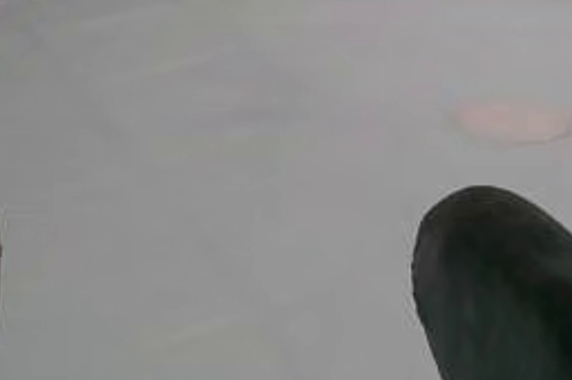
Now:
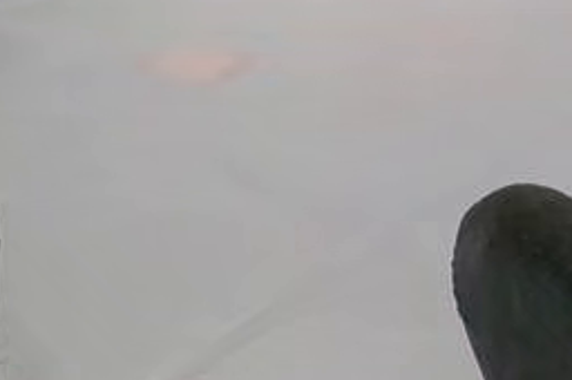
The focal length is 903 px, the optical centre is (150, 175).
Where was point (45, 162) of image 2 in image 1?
[369, 229]
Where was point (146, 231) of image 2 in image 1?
hidden
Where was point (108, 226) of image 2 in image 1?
hidden
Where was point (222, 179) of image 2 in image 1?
out of view
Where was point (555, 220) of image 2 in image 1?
on the gripper
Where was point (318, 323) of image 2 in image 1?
out of view
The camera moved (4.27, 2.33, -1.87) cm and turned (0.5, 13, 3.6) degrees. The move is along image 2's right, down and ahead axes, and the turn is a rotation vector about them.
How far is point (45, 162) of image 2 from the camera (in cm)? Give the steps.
Match in image 1: (369, 229)
Lens distortion: small
With the camera's turn undone = (369, 229) rotated by (-0.5, -13, -3.6) degrees = (163, 228)
Parallax in x = 163 - 45 = 118 px
Pixels from centre = 163 - 150 = 13 px
Depth = (focal length * move right - pixels from centre * move ahead) / parallax = (903 * 4.27 - 13 * (-1.87)) / 118 = (3855.81 - (-24.31)) / 118 = 3880.12 / 118 = 32.9 cm
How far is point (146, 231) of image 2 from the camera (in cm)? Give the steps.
Match in image 1: hidden, so can't triangulate
Estimated depth: about 28.0 cm
